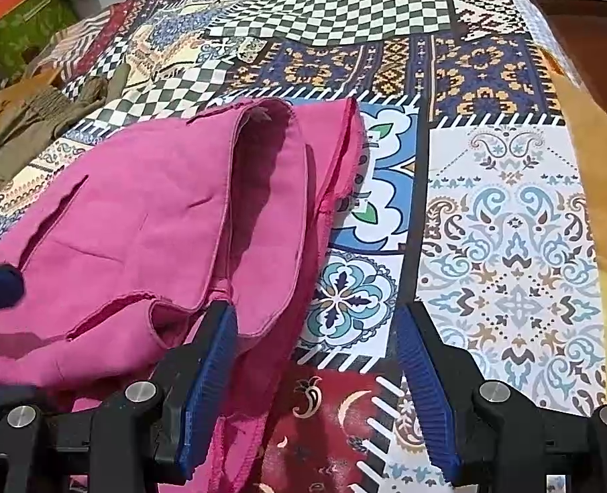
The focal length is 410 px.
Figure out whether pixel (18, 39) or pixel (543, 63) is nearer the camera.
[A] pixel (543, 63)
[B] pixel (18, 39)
[A]
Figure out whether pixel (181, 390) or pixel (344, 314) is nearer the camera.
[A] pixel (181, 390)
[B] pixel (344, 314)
[A]
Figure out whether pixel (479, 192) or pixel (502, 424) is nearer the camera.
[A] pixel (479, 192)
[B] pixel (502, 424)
[B]
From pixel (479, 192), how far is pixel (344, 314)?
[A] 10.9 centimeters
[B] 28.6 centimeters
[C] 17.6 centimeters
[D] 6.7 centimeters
[A]
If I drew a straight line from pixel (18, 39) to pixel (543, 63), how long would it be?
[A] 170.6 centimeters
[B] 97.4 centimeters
[A]
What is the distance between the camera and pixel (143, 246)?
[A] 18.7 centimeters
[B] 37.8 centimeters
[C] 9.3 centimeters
[A]
